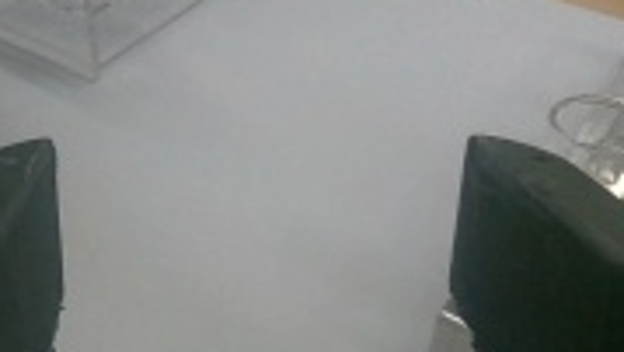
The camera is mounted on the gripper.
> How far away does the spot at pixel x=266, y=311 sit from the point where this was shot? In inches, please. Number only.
9.2
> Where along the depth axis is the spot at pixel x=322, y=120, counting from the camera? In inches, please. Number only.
12.1
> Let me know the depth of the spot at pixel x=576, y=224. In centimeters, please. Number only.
8.4
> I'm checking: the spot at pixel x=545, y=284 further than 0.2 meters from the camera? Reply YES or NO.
NO
